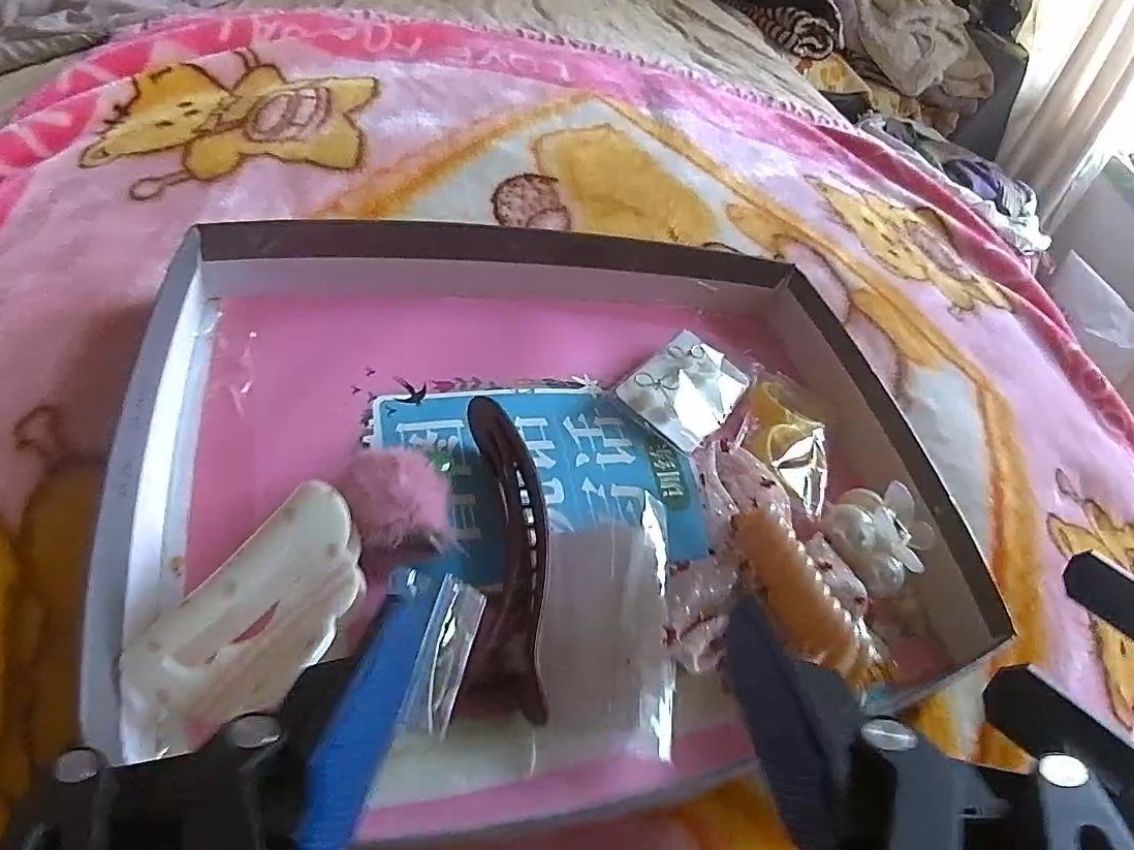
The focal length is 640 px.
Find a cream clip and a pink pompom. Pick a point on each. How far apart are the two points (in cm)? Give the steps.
Cream clip: at (259, 592), depth ≈ 14.1 cm
Pink pompom: at (402, 509), depth ≈ 17.2 cm
Difference across the image ≈ 3.5 cm
Depth difference = 17.2 - 14.1 = 3.1 cm
Straight-line distance = sqrt(difference across the image^2 + depth difference^2) = sqrt(3.5^2 + 3.1^2) = 4.7 cm
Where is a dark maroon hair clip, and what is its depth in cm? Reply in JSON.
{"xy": [511, 540], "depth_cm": 19.5}
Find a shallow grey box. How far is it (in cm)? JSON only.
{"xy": [143, 458], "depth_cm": 16.7}
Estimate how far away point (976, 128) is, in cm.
136.7
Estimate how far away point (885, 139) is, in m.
1.22
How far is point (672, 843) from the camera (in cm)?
16.5
